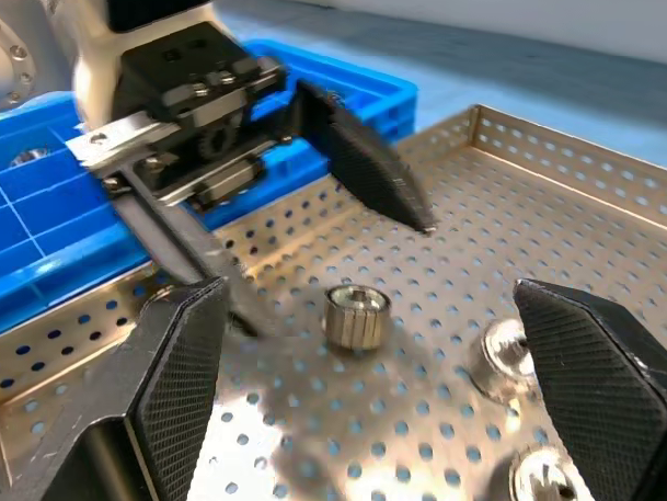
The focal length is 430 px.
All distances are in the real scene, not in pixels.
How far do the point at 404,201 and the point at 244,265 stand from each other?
0.491 ft

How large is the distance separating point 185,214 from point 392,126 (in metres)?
0.236

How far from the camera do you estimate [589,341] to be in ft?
0.246

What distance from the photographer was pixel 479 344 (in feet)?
0.687

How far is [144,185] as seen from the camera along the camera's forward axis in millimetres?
128

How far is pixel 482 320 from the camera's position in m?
0.241

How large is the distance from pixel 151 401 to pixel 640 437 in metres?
0.070

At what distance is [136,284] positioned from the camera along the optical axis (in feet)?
0.738

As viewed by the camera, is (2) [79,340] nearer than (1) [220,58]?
No

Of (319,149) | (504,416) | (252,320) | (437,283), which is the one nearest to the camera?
(252,320)

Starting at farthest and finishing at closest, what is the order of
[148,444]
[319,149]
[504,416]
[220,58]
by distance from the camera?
[504,416]
[319,149]
[220,58]
[148,444]

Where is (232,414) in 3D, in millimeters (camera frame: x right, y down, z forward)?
(-48, 78, 203)

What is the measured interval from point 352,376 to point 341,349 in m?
0.018

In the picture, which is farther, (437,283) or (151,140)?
(437,283)

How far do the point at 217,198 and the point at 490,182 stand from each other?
249mm

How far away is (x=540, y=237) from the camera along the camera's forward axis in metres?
0.293

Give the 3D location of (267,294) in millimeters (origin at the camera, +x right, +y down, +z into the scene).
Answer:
(-40, 27, 260)

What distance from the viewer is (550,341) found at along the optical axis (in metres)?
0.089

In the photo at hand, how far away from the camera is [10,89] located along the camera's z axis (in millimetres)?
178

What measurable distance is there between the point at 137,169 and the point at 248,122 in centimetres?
4.9

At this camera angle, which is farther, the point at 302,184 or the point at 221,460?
the point at 302,184

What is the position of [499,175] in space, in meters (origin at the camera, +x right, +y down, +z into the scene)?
(0.134, -0.060, 0.349)

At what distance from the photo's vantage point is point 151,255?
12.3 cm
